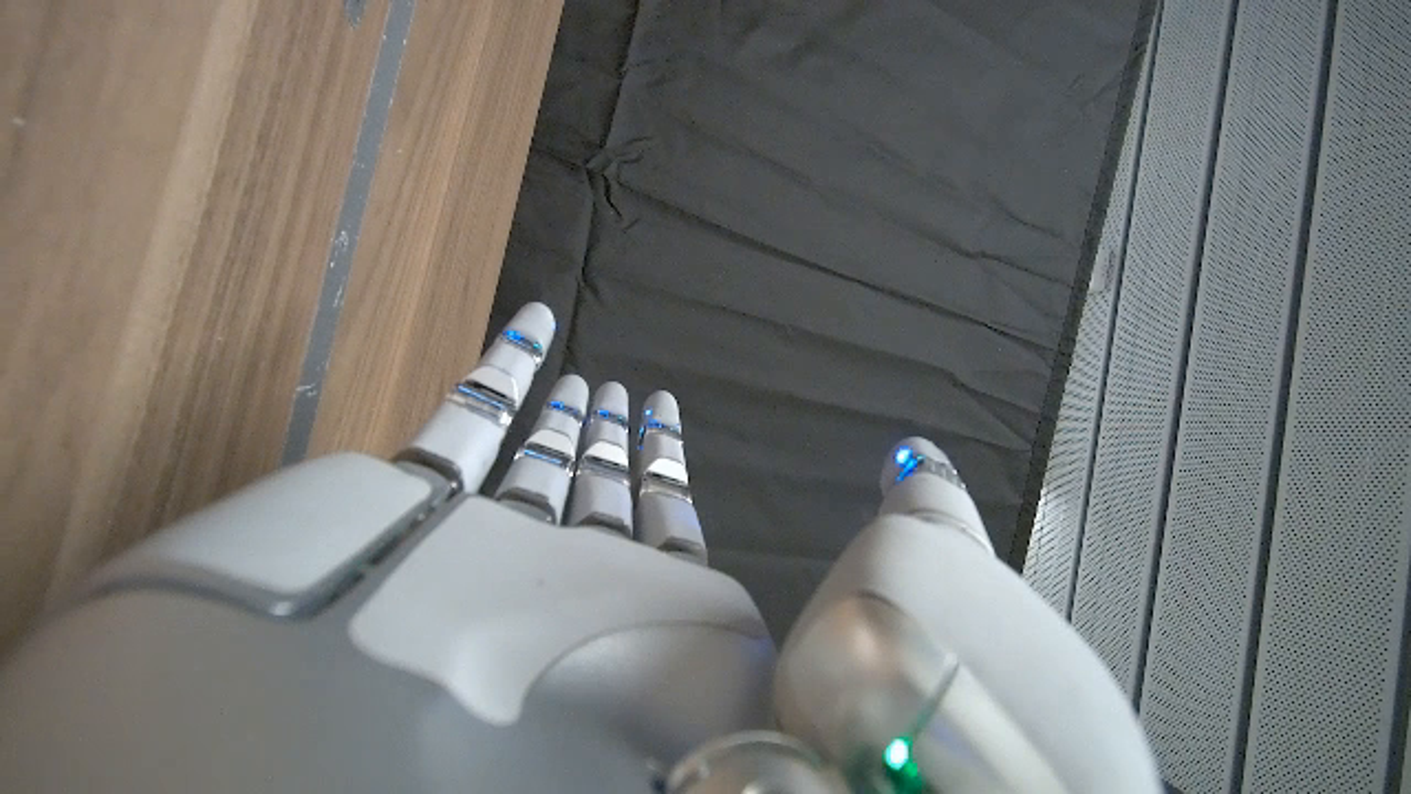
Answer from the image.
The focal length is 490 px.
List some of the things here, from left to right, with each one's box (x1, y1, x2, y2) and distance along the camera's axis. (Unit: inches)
brown wooden panel: [311, 0, 560, 454]; 12.0 in
black fabric sheet: [492, 0, 1142, 637]; 26.9 in
grey perforated metal panel: [1023, 46, 1151, 618]; 58.2 in
grey perforated metal panel: [1071, 0, 1230, 693]; 51.7 in
grey perforated metal panel: [1140, 0, 1327, 794]; 44.2 in

